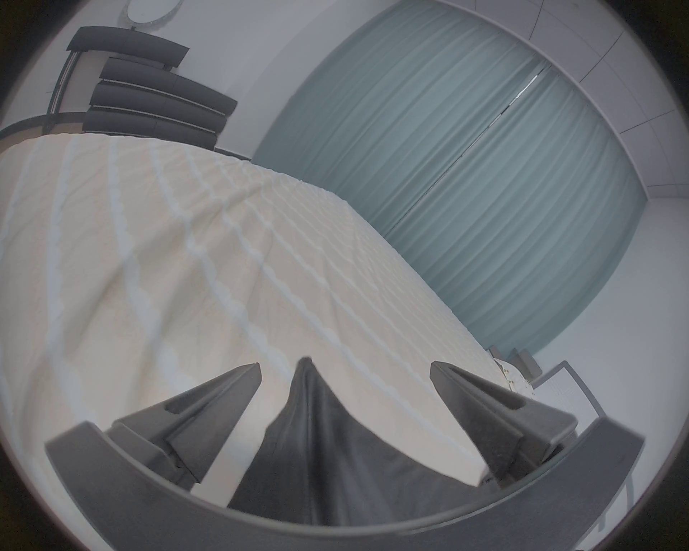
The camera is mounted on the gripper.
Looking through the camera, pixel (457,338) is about 676 mm away.
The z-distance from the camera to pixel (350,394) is 174 mm.
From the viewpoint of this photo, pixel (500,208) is 1039 mm away.
